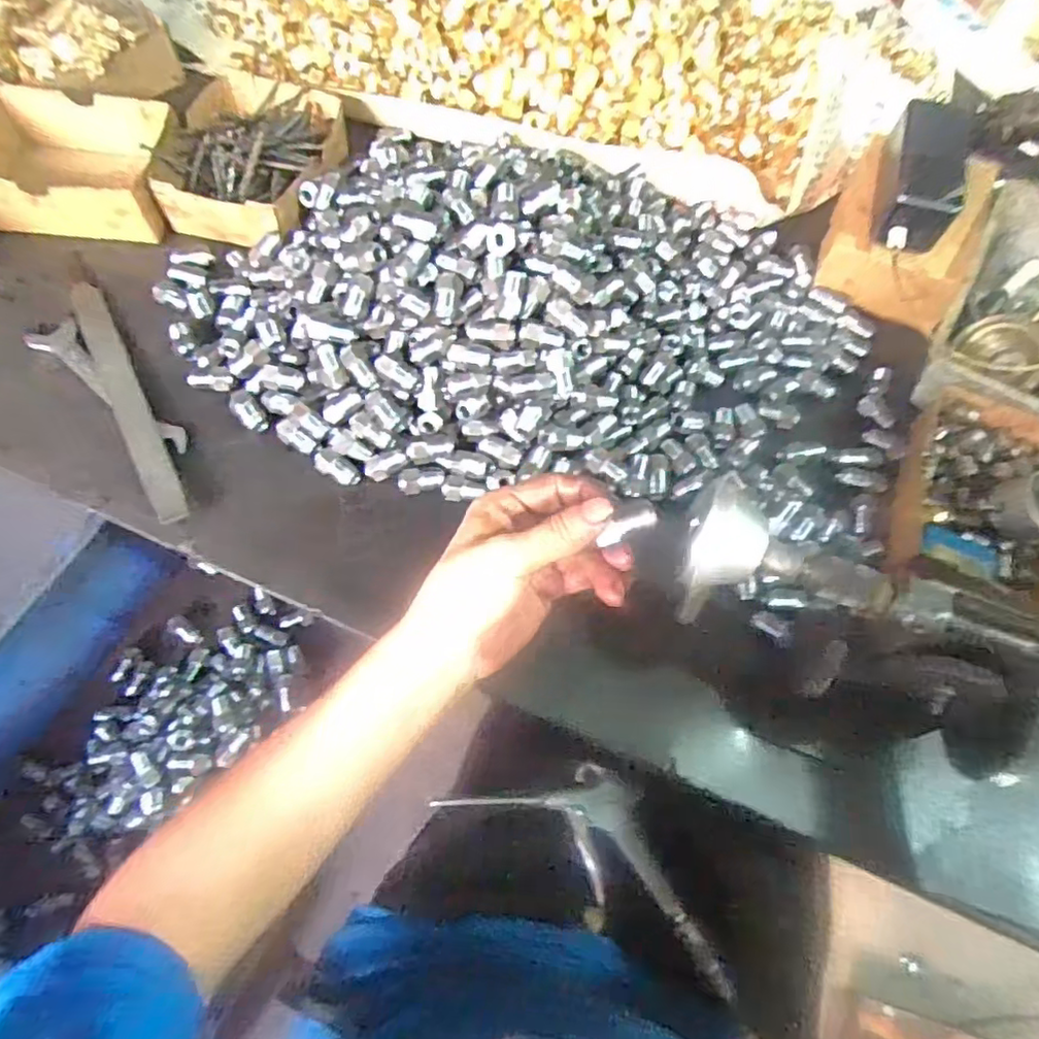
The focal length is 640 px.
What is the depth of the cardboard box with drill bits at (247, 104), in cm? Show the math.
Edge pixels: (155, 159), (344, 159)
True size ≈ 17.9 cm
Size in pixels = 344 - 155 = 189 px
Depth = focal length × true size / size in pixels = 640 × 17.9 / 189 = 60.6 cm
